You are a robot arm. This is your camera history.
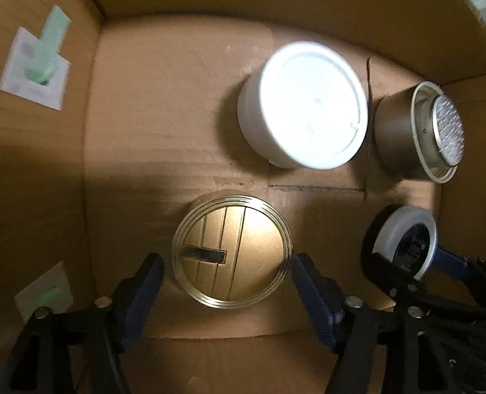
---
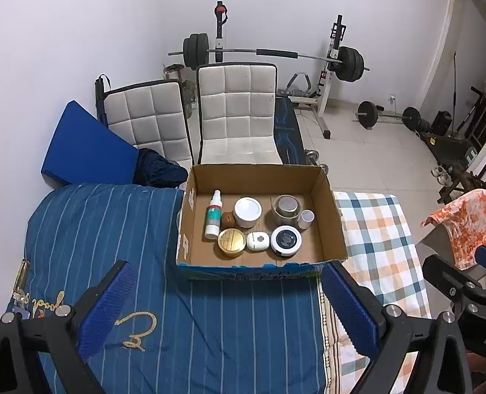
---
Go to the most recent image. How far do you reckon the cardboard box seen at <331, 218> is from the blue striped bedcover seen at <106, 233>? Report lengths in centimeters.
55.6

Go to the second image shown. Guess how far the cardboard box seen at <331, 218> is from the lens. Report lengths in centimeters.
49.6

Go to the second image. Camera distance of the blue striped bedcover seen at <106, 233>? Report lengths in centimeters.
50.7

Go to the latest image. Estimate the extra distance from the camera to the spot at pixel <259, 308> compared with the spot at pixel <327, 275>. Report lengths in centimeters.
34.2

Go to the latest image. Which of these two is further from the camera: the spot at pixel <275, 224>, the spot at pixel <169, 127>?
spot at pixel <169, 127>

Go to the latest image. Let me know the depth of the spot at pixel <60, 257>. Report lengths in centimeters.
43.6

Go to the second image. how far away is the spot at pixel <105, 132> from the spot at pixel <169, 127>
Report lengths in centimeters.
30.4

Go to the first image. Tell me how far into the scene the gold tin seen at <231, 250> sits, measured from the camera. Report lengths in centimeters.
10.9

